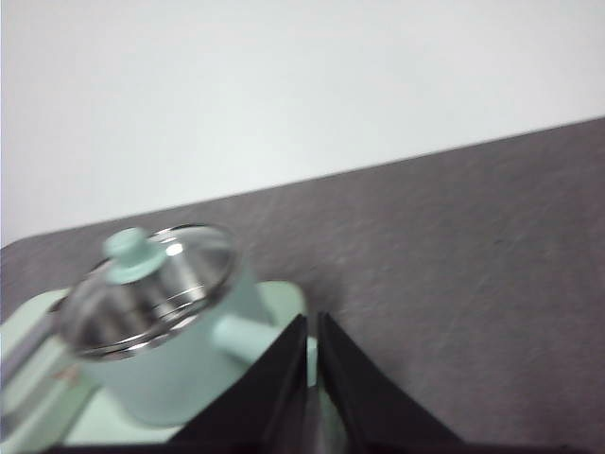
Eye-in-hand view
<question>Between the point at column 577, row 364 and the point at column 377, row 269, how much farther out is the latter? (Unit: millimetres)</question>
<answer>172 millimeters</answer>
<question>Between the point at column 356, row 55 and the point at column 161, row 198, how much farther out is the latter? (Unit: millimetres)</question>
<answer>202 millimeters</answer>
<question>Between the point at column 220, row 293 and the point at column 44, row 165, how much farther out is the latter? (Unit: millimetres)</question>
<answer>573 millimeters</answer>
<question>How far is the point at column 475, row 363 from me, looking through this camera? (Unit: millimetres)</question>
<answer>362 millimeters</answer>
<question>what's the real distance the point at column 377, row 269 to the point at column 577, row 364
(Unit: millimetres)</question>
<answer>222 millimeters</answer>
